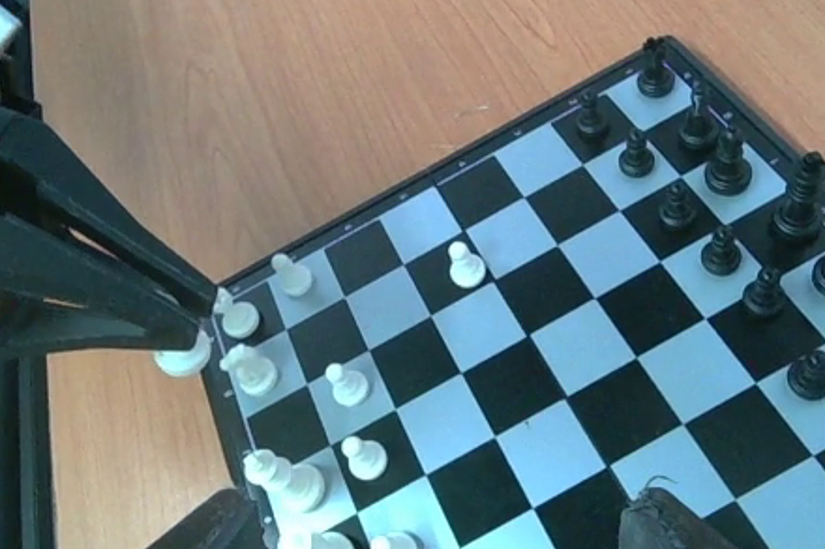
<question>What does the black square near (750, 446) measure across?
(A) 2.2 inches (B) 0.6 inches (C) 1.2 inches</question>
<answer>C</answer>
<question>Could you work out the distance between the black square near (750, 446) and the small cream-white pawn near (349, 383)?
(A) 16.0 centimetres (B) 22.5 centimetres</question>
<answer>A</answer>
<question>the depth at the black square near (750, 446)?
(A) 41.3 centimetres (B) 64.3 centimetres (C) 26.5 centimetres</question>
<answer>C</answer>
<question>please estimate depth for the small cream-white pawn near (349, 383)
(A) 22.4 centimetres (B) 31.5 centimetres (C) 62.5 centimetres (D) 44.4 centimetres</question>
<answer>B</answer>
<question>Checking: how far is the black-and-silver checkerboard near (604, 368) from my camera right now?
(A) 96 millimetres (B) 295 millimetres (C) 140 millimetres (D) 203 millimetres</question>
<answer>B</answer>
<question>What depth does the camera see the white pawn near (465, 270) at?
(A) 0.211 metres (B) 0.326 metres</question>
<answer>B</answer>
